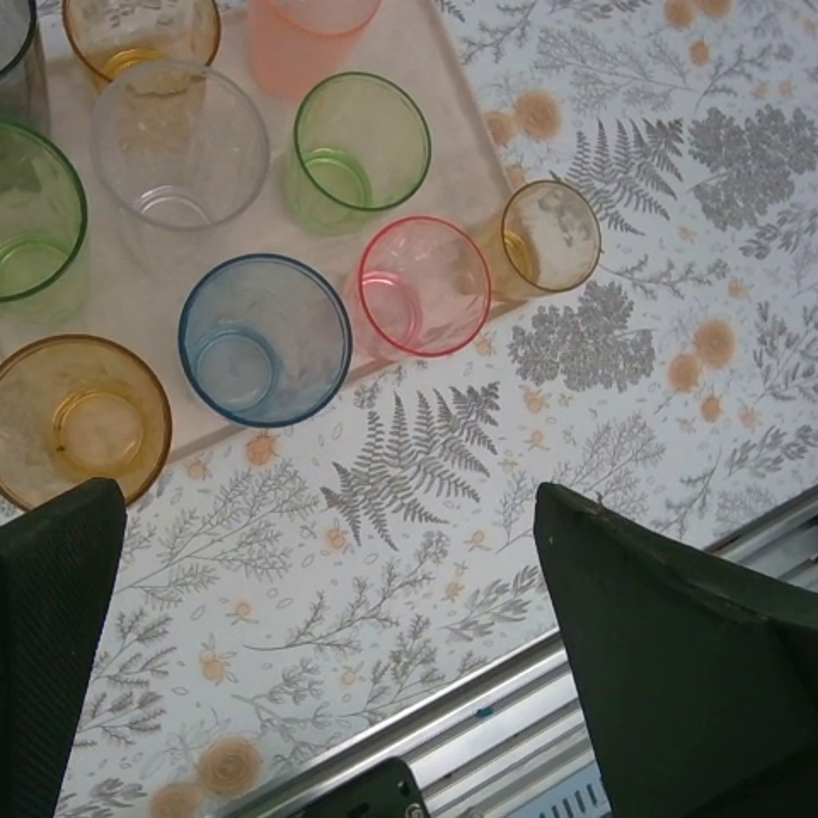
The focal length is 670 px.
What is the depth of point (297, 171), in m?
0.386
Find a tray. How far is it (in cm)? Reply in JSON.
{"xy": [140, 285], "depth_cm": 43.9}
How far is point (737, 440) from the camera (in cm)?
55.2
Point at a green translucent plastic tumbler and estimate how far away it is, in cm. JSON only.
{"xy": [358, 154], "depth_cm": 47.0}
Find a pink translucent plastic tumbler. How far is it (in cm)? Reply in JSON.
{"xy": [416, 293], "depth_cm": 46.5}
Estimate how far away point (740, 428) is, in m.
0.554
